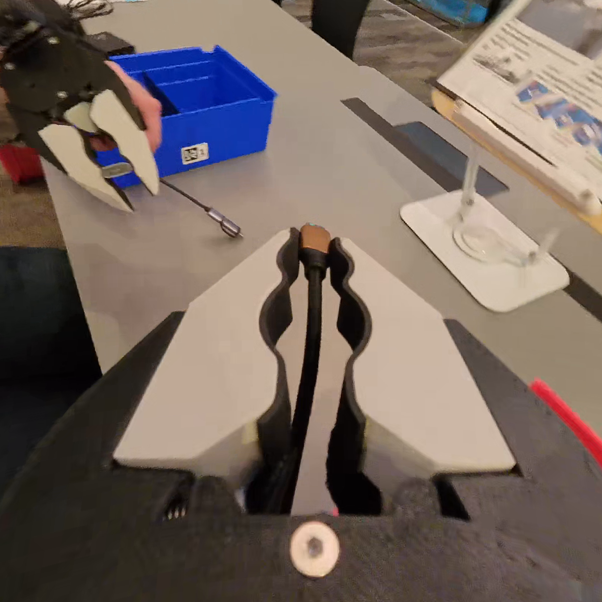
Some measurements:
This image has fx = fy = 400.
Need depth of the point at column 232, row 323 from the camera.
4 inches.
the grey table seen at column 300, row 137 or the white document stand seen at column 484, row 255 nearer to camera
It's the white document stand.
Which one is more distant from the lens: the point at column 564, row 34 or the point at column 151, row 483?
The point at column 564, row 34, by depth.
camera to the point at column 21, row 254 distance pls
21 inches, roughly.
